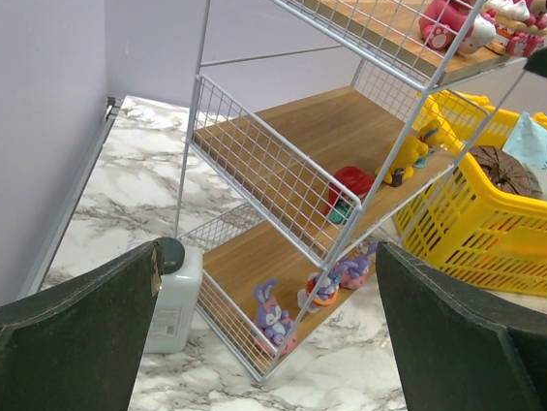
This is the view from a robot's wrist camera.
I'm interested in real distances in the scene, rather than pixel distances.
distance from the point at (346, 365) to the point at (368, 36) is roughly 0.440 meters
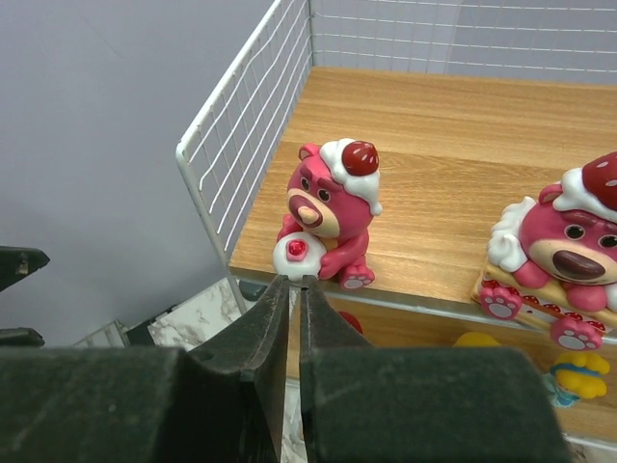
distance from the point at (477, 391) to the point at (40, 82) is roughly 0.457 meters
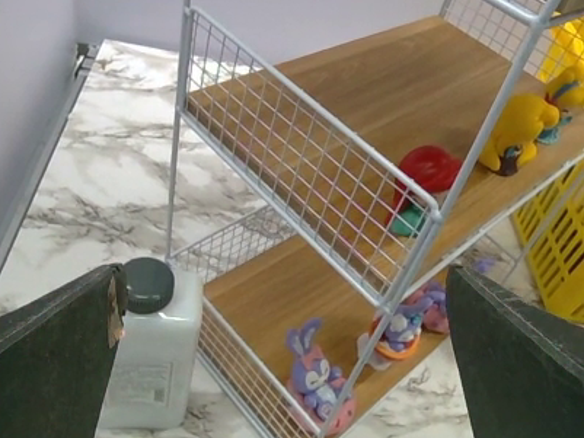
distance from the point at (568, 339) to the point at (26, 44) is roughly 0.674 meters
